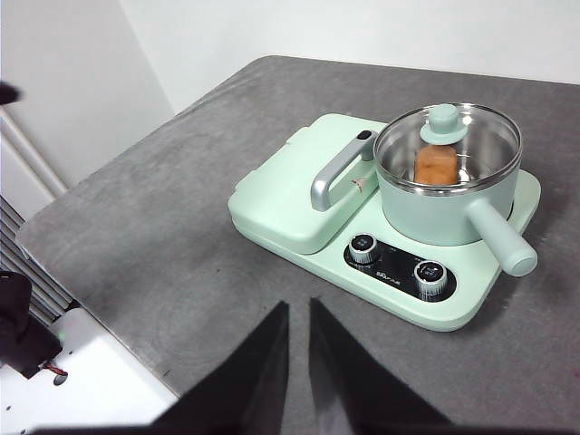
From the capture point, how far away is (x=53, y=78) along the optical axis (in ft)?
4.442

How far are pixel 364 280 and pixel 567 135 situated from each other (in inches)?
16.50

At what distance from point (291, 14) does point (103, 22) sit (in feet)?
2.547

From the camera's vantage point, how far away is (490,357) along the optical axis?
1.393ft

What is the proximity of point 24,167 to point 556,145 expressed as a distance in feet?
4.947

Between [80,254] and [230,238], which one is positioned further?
[80,254]

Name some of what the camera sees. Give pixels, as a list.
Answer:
- glass lid (447,144)

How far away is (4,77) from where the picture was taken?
1254 mm

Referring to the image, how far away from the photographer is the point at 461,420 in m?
0.390

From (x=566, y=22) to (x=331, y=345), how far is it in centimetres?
79.1

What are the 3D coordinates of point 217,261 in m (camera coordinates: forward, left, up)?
(0.622, 0.121, -0.069)

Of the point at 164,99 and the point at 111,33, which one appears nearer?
the point at 111,33

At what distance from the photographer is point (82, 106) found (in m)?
1.454

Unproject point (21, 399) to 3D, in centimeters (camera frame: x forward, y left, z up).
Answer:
(52.7, 35.7, -23.7)

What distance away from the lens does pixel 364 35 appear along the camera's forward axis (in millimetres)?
922

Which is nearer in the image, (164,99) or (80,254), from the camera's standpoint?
(80,254)

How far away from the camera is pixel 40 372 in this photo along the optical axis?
0.551 metres

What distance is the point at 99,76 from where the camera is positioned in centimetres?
145.9
